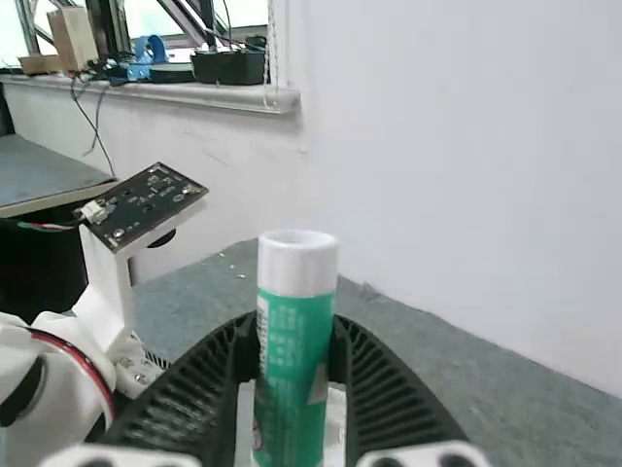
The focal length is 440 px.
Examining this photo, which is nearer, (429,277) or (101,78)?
(429,277)

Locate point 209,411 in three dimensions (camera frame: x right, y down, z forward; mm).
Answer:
(-22, 35, 88)

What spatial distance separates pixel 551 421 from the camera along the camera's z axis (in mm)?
390

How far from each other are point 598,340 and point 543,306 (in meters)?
0.058

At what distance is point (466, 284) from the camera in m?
0.542

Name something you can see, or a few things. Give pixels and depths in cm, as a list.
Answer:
- glue stick (293, 341): 11.5 cm

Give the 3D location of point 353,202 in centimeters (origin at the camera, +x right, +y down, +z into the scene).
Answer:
(5.0, -4.6, 64.8)

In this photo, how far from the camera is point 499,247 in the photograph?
498 mm

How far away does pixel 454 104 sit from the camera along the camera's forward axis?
0.493 m

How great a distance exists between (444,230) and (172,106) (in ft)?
2.284

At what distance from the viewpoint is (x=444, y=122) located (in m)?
0.507

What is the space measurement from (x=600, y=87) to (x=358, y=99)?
0.937 feet

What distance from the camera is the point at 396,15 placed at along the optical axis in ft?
1.686

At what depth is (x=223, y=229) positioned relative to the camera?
3.167ft

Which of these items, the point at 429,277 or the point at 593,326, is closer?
the point at 593,326

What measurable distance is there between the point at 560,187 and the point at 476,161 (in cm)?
9.1

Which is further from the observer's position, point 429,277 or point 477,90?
point 429,277

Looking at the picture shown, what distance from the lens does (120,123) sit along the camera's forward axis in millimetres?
1212
